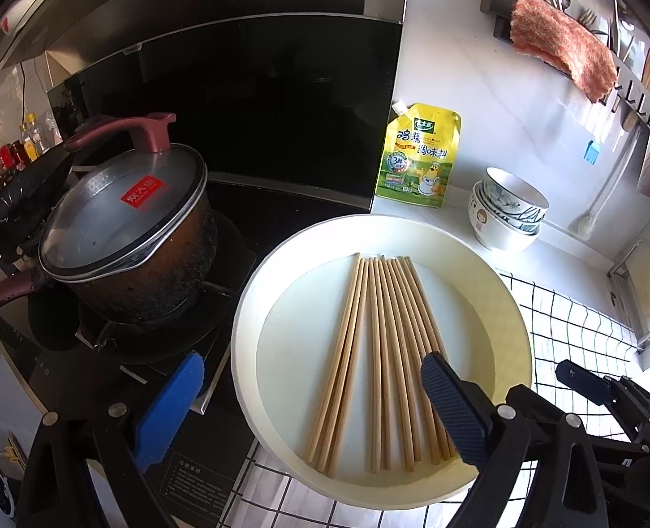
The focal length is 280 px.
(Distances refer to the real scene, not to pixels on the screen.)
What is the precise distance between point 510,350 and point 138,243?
35.9 centimetres

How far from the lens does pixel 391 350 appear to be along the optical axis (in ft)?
0.856

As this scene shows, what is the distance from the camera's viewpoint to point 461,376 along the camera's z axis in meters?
0.246

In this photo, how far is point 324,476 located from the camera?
0.176 metres

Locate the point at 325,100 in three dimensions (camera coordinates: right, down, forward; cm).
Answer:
(0.2, -22.6, 33.1)

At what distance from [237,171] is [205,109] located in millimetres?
129

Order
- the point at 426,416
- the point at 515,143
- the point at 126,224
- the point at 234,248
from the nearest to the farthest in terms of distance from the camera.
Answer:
the point at 126,224
the point at 426,416
the point at 234,248
the point at 515,143

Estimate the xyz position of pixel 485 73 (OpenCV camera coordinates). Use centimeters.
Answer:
(25.0, -29.4, 29.1)

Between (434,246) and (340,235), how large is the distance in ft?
0.376

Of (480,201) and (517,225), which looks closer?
(517,225)

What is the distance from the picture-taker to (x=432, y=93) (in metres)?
0.349

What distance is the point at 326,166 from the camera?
1.361ft

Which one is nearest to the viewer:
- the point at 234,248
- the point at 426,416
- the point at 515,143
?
the point at 426,416

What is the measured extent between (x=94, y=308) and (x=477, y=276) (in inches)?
15.90

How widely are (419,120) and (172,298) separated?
1.400 ft

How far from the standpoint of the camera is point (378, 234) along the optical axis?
1.051 feet

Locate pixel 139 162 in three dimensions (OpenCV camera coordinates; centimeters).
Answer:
(-17.4, -9.9, 20.3)

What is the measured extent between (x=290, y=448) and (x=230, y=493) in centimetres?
7.8

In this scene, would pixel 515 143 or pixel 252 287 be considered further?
pixel 515 143

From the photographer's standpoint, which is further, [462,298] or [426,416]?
[462,298]

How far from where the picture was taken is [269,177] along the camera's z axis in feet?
1.485

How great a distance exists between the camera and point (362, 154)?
38.2 cm

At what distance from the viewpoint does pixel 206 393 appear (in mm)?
228
